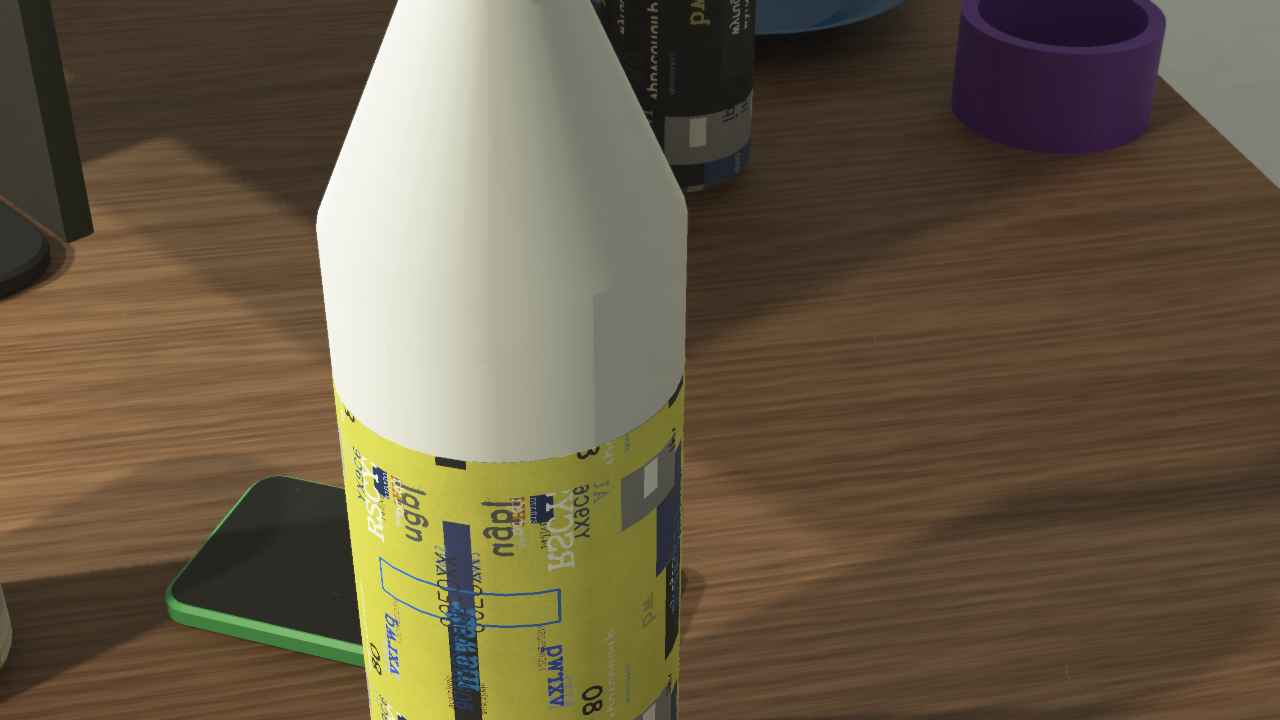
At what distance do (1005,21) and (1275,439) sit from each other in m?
0.299

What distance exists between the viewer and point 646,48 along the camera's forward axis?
0.726 meters

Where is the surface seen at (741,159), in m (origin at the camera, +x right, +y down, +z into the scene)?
(0.044, -0.086, 0.768)

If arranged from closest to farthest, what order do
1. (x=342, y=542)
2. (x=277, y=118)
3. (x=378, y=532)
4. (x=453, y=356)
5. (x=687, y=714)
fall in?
(x=453, y=356) < (x=378, y=532) < (x=687, y=714) < (x=342, y=542) < (x=277, y=118)

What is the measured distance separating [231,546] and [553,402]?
9.38 inches

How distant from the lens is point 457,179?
33.2 cm

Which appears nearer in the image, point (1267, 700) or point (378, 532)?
point (378, 532)

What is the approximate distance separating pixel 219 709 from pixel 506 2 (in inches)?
10.36

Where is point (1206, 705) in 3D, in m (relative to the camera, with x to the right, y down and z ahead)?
(0.162, 0.099, 0.510)

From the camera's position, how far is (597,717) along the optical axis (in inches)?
15.82

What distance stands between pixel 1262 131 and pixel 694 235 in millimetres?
2367

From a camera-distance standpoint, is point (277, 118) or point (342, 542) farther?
point (277, 118)

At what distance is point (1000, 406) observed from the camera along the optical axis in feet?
2.079

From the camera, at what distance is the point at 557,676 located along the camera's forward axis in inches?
15.36

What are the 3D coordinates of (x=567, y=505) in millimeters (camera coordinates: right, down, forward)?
(-15, 30, 365)

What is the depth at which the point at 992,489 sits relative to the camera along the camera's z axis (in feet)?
1.948

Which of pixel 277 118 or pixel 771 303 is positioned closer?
pixel 771 303

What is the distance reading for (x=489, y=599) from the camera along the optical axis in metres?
0.376

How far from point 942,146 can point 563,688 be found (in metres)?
0.469

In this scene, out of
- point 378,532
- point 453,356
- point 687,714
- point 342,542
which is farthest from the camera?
point 342,542

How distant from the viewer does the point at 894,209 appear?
75.4 cm

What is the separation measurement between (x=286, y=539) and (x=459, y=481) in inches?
8.44

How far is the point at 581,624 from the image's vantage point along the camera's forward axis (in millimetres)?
384
